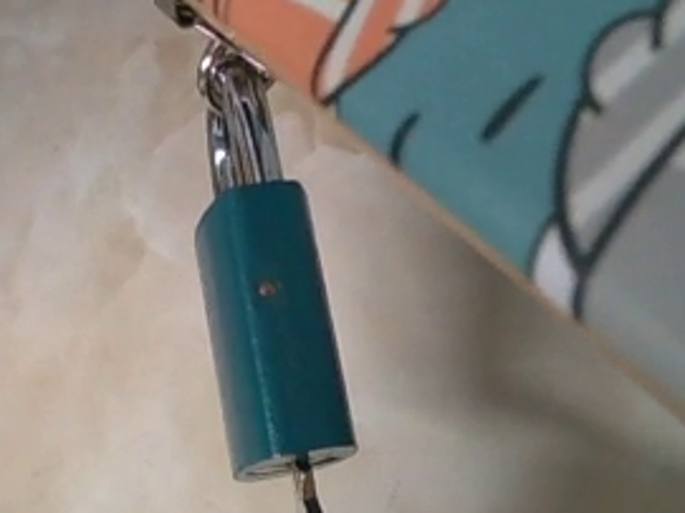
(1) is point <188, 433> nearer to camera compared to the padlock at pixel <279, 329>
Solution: no
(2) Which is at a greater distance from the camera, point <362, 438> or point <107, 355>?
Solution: Point <107, 355> is farther.
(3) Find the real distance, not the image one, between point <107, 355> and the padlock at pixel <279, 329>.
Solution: ~7.7 cm
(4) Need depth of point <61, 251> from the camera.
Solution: Estimated at 17.1 cm.
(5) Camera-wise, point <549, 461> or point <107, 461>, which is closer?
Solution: Point <549, 461>, by the look of it.
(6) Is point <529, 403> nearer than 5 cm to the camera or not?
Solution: no
